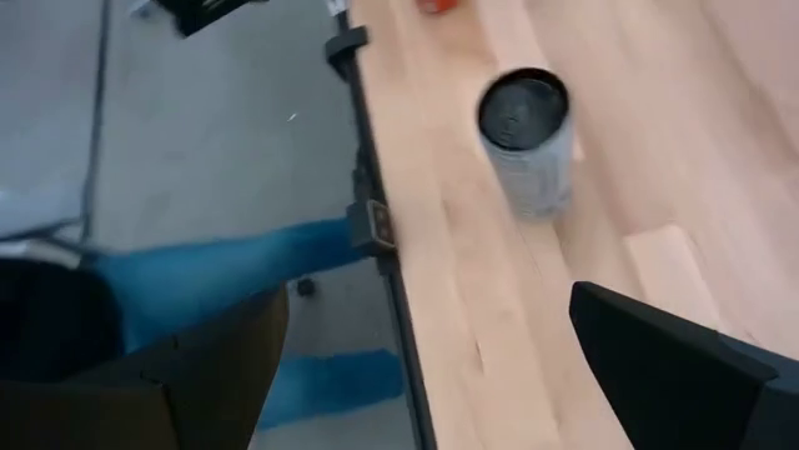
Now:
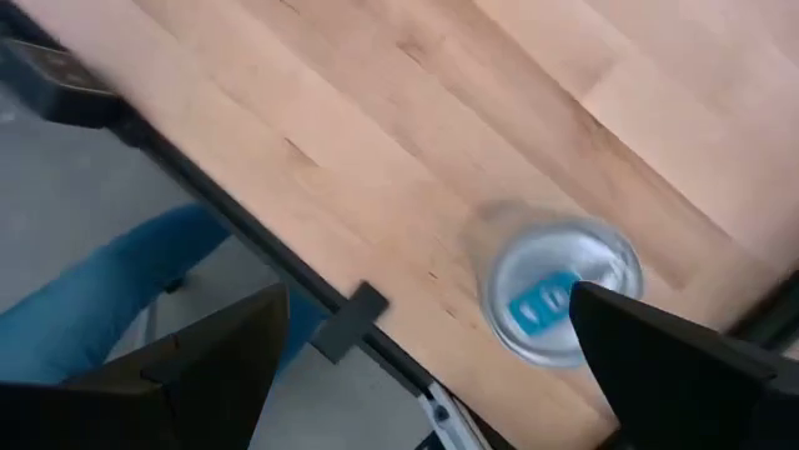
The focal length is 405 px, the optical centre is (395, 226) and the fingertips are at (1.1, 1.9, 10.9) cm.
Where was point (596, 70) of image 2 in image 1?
out of view
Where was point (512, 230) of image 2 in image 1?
out of view
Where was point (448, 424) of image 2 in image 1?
out of view
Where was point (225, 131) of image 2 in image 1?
[440, 309]
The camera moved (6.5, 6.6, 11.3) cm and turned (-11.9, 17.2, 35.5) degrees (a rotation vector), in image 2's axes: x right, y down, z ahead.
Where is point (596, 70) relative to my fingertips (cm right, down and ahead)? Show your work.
Same point in image 1: out of view, so can't triangulate
Depth ≈ 24.7 cm
Right of the camera = (x - centre x) × depth / focal length = (596 - 395) × 24.7 / 405 = 12.3 cm
Down from the camera = (y - centre y) × depth / focal length = (70 - 226) × 24.7 / 405 = -9.5 cm
Offset = (right, down, depth) - fingertips = (12.3, -9.5, 24.7) - (1.1, 1.9, 10.9) = (11.2, -11.4, 13.8) cm
Would the fingertips close on that exact spot? no
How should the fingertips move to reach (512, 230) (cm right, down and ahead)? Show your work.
Same point in image 1: out of view, so can't triangulate
Depth ≈ 26.4 cm
Right of the camera = (x - centre x) × depth / focal length = (512 - 395) × 26.4 / 405 = 7.6 cm
Down from the camera = (y - centre y) × depth / focal length = (230 - 226) × 26.4 / 405 = 0.3 cm
Offset = (right, down, depth) - fingertips = (7.6, 0.3, 26.4) - (1.1, 1.9, 10.9) = (6.5, -1.6, 15.5) cm
Would the fingertips close on that exact spot? no
